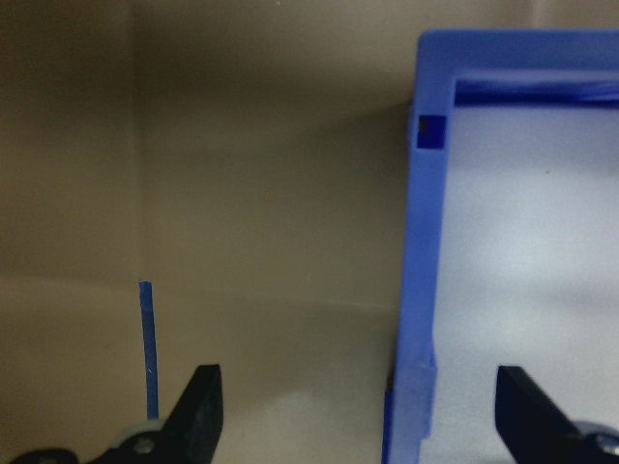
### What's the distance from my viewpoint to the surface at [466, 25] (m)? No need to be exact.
~0.25 m

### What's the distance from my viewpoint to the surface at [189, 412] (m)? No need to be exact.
~0.12 m

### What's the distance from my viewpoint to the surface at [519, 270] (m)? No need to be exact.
~0.27 m

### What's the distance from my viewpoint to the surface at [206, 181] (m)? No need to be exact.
~0.30 m

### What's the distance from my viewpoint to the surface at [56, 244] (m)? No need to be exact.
~0.33 m

